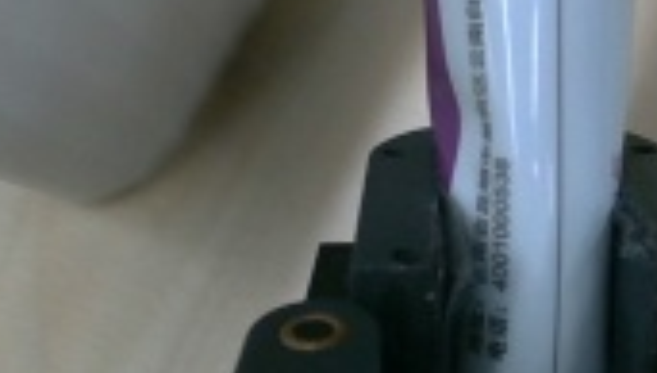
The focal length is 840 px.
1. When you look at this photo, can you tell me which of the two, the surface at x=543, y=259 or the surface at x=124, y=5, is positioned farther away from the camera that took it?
The surface at x=124, y=5
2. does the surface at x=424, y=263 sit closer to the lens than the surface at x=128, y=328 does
Yes
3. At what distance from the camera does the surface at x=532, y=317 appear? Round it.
About 0.08 metres
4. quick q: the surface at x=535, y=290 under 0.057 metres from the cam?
No
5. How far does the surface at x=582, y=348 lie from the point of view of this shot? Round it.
About 0.08 metres
